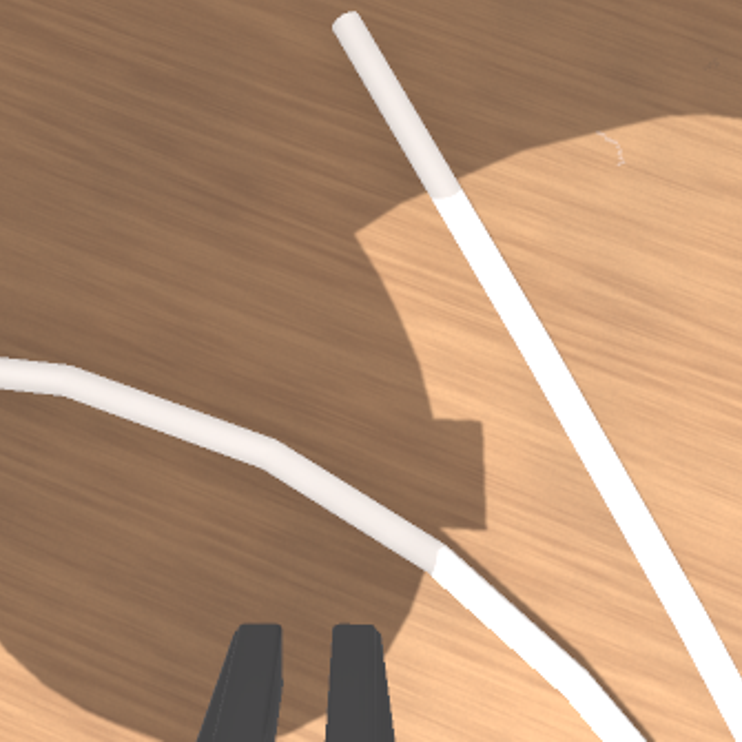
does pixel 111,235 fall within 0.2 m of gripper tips Yes.
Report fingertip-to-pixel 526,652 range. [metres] 0.04 m.
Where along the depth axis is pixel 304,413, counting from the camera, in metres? 0.19 m.
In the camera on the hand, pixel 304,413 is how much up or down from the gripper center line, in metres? Up by 0.03 m.
